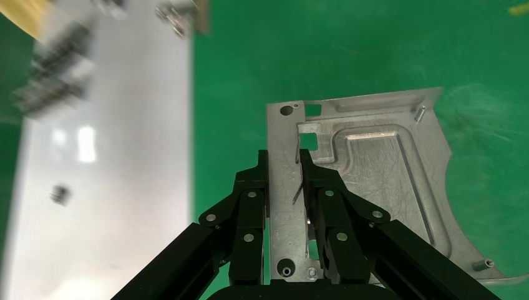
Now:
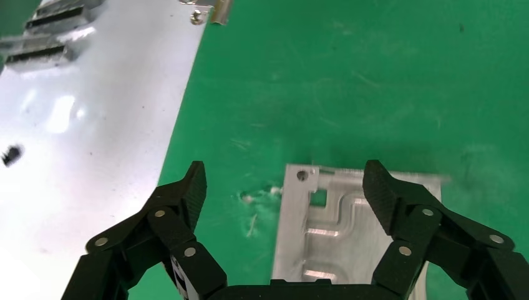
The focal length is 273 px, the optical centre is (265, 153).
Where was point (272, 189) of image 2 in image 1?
moved
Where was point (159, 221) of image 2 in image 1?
on the gripper
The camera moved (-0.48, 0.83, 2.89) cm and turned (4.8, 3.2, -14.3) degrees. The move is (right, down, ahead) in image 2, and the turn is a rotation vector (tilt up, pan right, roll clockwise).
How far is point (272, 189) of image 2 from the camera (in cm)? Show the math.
Match in image 1: it moved, so can't triangulate
Estimated depth ~ 21.7 cm
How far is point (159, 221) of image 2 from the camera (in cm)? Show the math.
Match in image 1: it moves with the camera, so can't triangulate
Estimated depth ~ 10.5 cm
